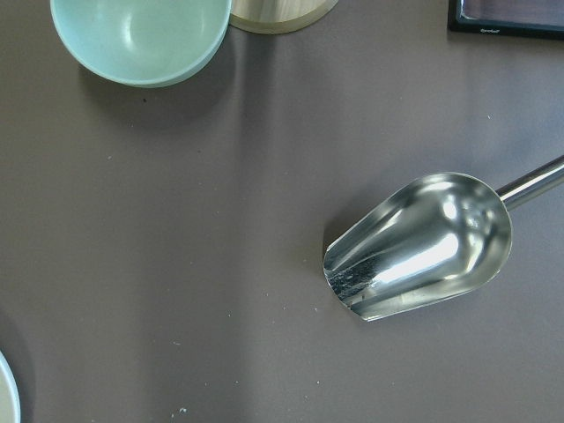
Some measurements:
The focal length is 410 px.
Work out how far the surface at <419, 266> is from the camera's viewpoint.

Roughly 12.7 in.

Estimate the distance from the camera to the metal scoop located at <423, 246>.

Roughly 12.6 in.

distance from camera to the surface at <70, 206>?

Roughly 13.9 in.

What's the depth to the surface at <389, 280>?

Roughly 13.0 in.

Is the surface at <101, 280> nearer than 28 in to the camera or not?

Yes.

